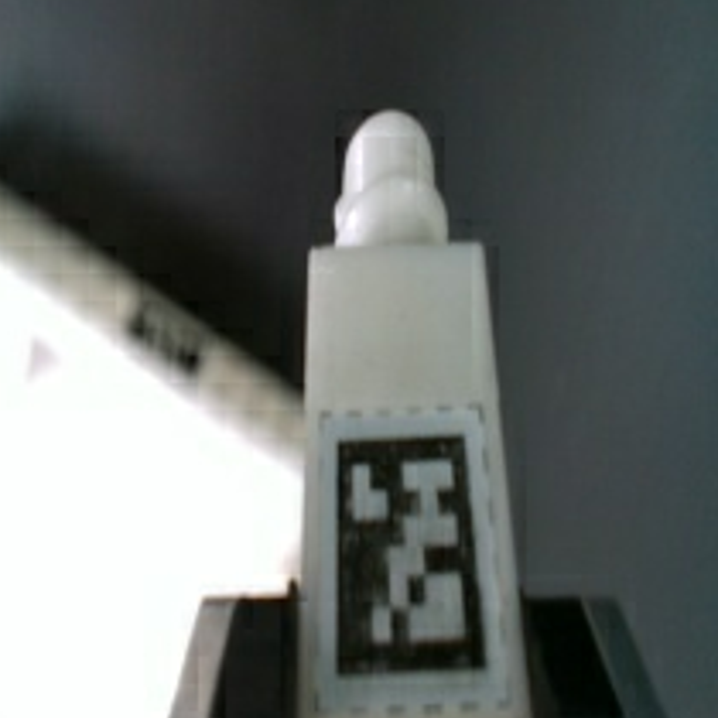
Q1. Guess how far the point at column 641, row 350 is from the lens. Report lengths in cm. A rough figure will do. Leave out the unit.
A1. 19

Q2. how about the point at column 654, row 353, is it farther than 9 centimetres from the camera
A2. yes

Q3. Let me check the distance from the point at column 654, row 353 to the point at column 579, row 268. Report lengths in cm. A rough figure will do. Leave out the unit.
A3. 3

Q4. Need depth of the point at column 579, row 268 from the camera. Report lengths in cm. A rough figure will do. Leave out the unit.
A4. 18

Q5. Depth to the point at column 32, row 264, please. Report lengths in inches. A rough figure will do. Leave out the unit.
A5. 6

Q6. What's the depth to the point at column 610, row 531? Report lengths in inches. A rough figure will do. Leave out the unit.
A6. 8

